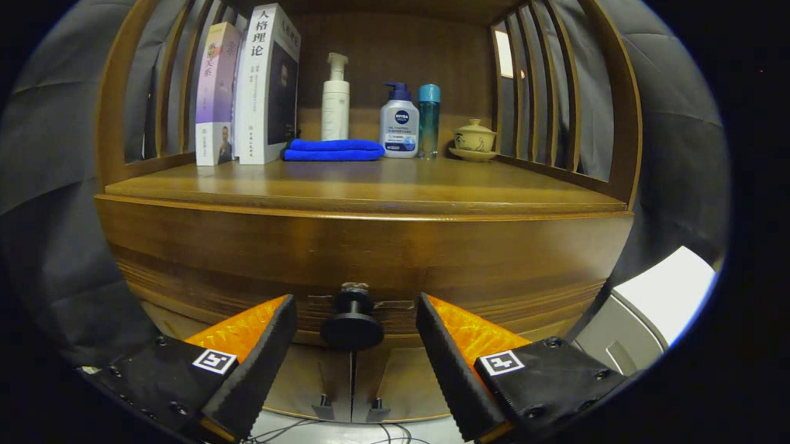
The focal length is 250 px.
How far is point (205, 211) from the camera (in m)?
0.14
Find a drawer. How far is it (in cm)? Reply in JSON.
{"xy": [357, 259], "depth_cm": 15.2}
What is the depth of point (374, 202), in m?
0.15
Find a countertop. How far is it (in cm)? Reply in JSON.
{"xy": [373, 184], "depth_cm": 19.4}
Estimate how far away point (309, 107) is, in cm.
45.8
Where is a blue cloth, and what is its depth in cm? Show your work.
Pixel: (332, 146)
Edge pixels: (284, 150), (384, 150)
Span in the image = 384 - 284 = 100 px
True span ~ 13.3 cm
Distance from the camera = focal length * true span / span in the image = 250 * 13.3 / 100 = 33.2 cm
